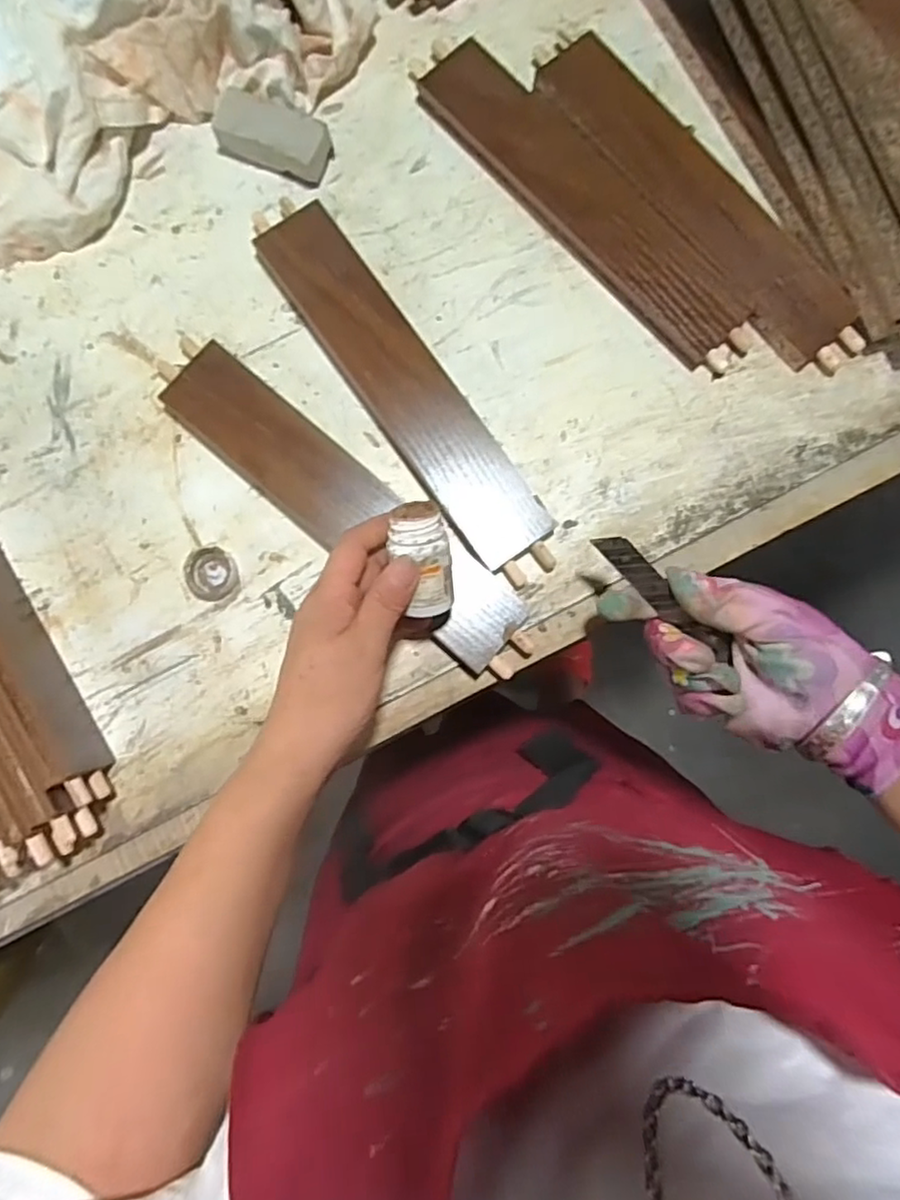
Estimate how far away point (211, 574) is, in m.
0.393
